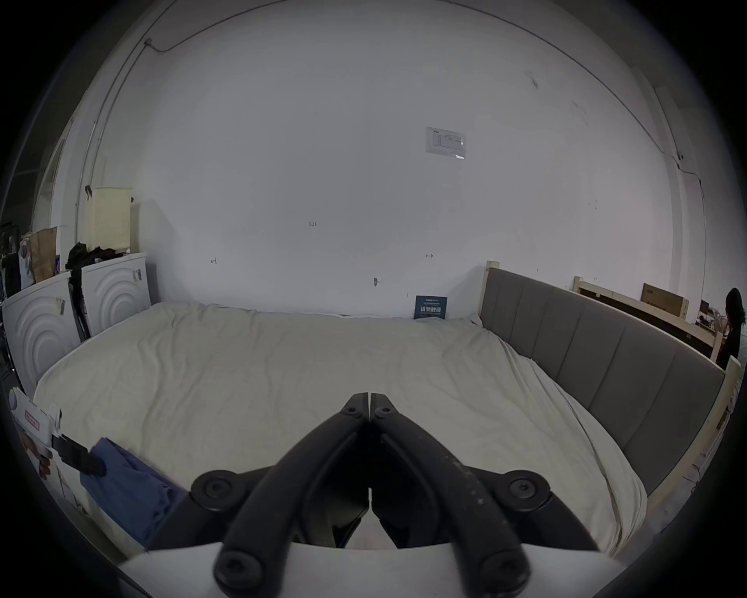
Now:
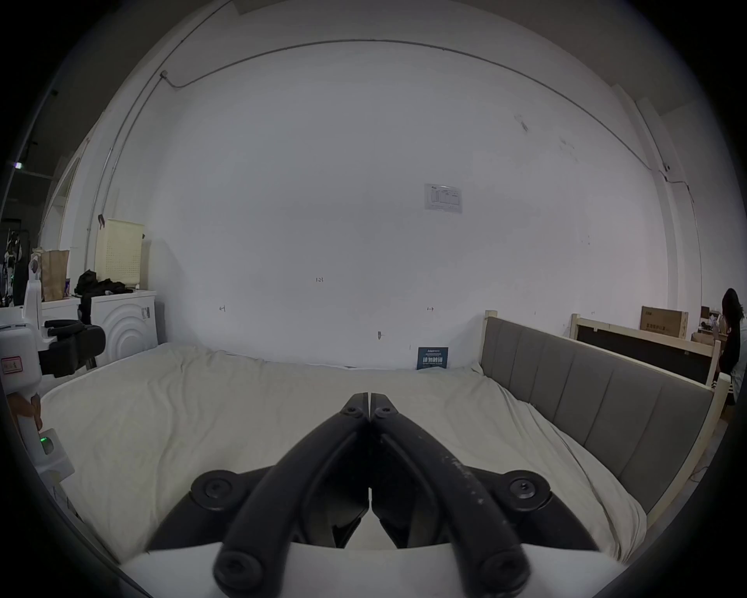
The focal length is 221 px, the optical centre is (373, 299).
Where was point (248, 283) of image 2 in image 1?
[238, 232]
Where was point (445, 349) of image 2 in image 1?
[443, 299]
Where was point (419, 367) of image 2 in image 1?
[417, 316]
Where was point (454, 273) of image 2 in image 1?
[455, 220]
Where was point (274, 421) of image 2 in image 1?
[263, 371]
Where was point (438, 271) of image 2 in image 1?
[438, 216]
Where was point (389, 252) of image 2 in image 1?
[387, 195]
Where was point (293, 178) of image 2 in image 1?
[285, 123]
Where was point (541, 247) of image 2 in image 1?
[547, 203]
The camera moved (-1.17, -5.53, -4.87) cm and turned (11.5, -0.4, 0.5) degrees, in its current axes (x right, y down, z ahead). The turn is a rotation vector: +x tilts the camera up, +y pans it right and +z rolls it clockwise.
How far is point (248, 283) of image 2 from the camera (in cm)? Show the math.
Match in image 1: (238, 232)
Lens distortion: too large to triangulate
Estimated depth ≈ 117.1 cm
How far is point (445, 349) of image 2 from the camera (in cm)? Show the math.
Match in image 1: (443, 299)
Lens distortion: small
With the camera's turn undone = (443, 299) rotated by (-11.5, 0.4, -0.5) degrees = (446, 343)
Parallax in y = 343 - 349 = -6 px, too small to triangulate
Estimated depth ≈ 120.4 cm
